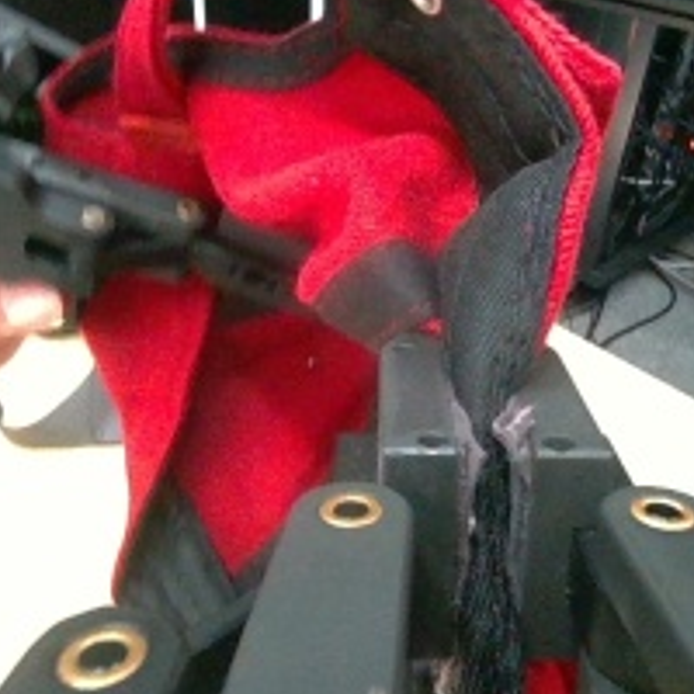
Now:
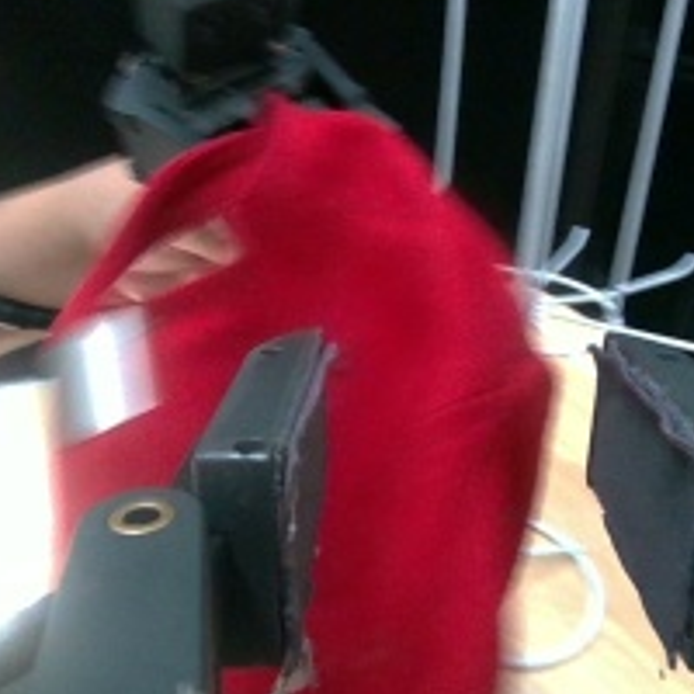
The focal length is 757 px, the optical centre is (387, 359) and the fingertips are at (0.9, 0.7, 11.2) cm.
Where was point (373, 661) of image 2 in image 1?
out of view
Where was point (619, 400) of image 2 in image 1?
[436, 631]
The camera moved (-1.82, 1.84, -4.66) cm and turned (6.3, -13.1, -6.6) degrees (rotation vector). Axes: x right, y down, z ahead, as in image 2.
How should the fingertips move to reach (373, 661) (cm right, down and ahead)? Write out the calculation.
Match in image 1: out of view, so can't triangulate
Estimated depth ≈ 15.3 cm
Right of the camera = (x - centre x) · depth / focal length = (373 - 387) · 15.3 / 757 = -0.3 cm
Down from the camera = (y - centre y) · depth / focal length = (661 - 359) · 15.3 / 757 = 6.1 cm
From the fingertips = (right, down, depth) - fingertips = (-0.3, 6.1, 15.3) - (0.9, 0.7, 11.2) = (-1.2, 5.4, 4.1) cm
If I closed now, would that point be between the fingertips? no
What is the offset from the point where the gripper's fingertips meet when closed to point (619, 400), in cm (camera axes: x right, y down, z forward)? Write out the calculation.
Match in image 1: (436, 631)
Lens distortion: small
Without the rotation = (436, 631) rotated by (-6.3, 13.1, 6.6) degrees = (582, 757)
Shift in y = 757 - 400 = 357 px
Pixels from centre = 757 - 359 = 398 px
Depth = (focal length · move down - pixels from centre · move ahead) / shift = (757 · 1.84 - 398 · (-4.66)) / 357 = (1392.88 - (-1854.68)) / 357 = 3247.56 / 357 = 9.1 cm
Right of the camera = (x - centre x) · depth / focal length = (619 - 387) · 9.1 / 757 = 2.8 cm
Down from the camera = (y - centre y) · depth / focal length = (400 - 359) · 9.1 / 757 = 0.5 cm
From the fingertips = (right, down, depth) - fingertips = (2.8, 0.5, 9.1) - (0.9, 0.7, 11.2) = (1.9, -0.2, -2.1) cm
If I closed now, would that point be between the fingertips? yes
